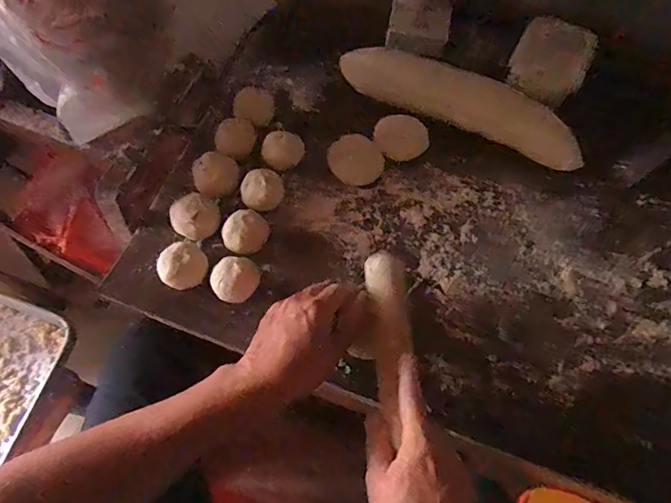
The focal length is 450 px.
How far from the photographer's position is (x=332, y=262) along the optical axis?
0.51m

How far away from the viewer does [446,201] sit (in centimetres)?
56.6

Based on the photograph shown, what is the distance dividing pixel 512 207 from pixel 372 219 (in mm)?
176

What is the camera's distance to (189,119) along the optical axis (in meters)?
0.53

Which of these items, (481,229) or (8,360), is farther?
(8,360)

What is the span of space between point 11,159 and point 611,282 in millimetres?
772

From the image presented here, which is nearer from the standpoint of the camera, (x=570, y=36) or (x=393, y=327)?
(x=393, y=327)

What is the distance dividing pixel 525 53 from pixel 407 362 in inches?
18.91

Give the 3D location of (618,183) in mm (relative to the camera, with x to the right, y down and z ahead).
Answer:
(358, -86, 604)

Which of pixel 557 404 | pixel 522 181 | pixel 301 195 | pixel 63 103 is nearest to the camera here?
pixel 63 103

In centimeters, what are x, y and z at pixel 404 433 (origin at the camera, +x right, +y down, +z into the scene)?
(5.5, 14.6, 36.7)

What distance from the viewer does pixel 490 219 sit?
563mm

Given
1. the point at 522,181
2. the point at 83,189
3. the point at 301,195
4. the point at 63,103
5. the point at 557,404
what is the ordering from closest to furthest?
the point at 63,103, the point at 557,404, the point at 301,195, the point at 522,181, the point at 83,189

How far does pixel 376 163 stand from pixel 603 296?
0.30 m

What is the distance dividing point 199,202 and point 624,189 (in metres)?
0.53

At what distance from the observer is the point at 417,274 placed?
1.702ft

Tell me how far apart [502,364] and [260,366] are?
26.1 cm

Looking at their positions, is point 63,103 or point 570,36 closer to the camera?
point 63,103

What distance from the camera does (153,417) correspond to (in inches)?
13.54

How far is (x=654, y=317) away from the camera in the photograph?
0.53m

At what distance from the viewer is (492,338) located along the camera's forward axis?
49.8cm

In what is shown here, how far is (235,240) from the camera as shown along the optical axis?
18.75 inches

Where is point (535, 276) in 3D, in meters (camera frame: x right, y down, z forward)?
(0.228, 0.030, 0.537)
